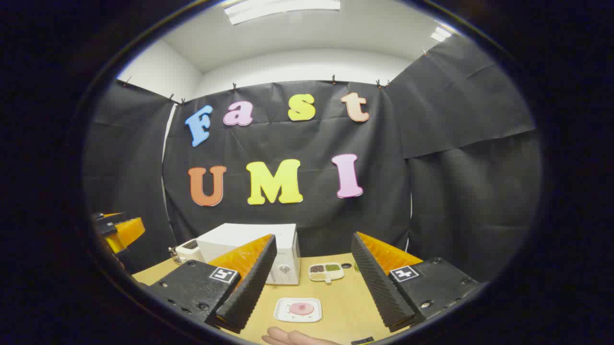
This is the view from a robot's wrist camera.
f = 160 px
How far into the scene is point column 337, row 120, counting from the camera? [cm] Digits only. 98.6
Guess how far point column 236, row 203 is from the lens. [cm] Digits only. 89.7
Between point column 310, row 74 and point column 236, row 194, which is nearer the lens? point column 236, row 194
How far does point column 348, row 174 lie from the point of view of this shot? [cm] Digits only. 94.4
How far is point column 342, row 128 from me, looking through this camera? [cm] Digits only. 98.1
How far off is point column 356, row 113 from whoever took this picture? [cm] Digits only. 100.1
Measure the straight-line distance from point column 236, row 194 to point column 236, row 203. [cm] Digits only. 7.0
